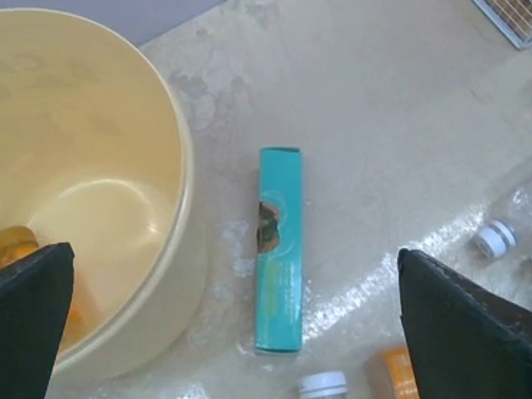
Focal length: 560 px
> How far is the pale yellow bin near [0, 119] laterally from where the fingertips are?
Left by 8.1 inches
> The teal box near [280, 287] sideways from the fingers: how far?
Right by 1.0 inches
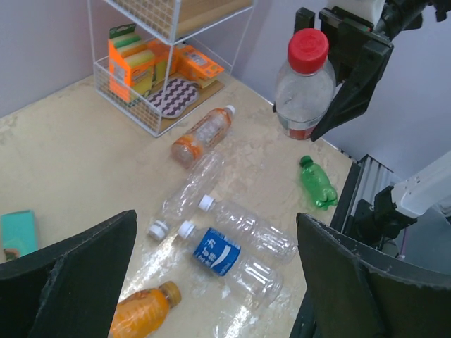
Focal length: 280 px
> How far is the teal box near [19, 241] laterally from where the fingertips are?
Left by 11.8 inches
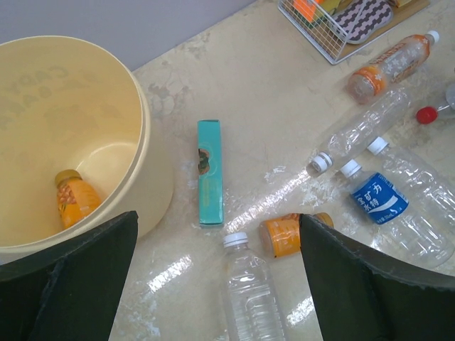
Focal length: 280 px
> How far is the pale yellow bin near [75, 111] laterally from where the fingertips are?
Left by 9.4 inches
